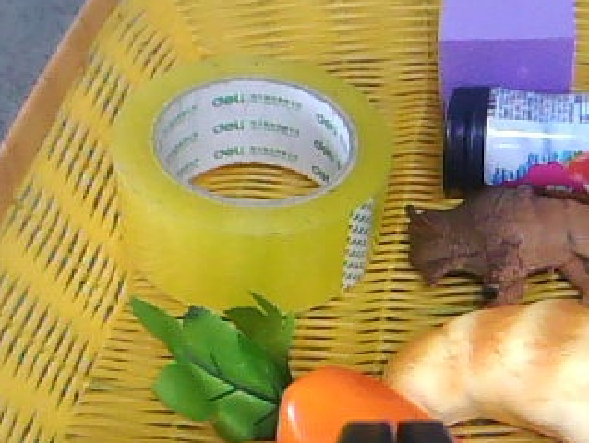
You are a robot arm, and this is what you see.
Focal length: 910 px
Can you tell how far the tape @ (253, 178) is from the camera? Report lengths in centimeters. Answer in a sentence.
Measured from the camera, the tape @ (253, 178) is 43 centimeters away.
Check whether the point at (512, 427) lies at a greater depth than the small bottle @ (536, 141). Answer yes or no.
No.
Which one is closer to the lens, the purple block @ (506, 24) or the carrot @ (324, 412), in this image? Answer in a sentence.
Comparing how far the purple block @ (506, 24) and the carrot @ (324, 412) are from the camera, the nearer is the carrot.
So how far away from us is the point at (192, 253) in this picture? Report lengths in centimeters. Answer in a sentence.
The distance from the camera to the point at (192, 253) is 34 centimeters.
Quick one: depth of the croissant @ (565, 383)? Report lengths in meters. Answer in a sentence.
In this image, the depth of the croissant @ (565, 383) is roughly 0.28 meters.
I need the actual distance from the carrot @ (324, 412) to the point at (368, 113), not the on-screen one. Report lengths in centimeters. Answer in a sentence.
The carrot @ (324, 412) and the point at (368, 113) sit about 15 centimeters from each other.
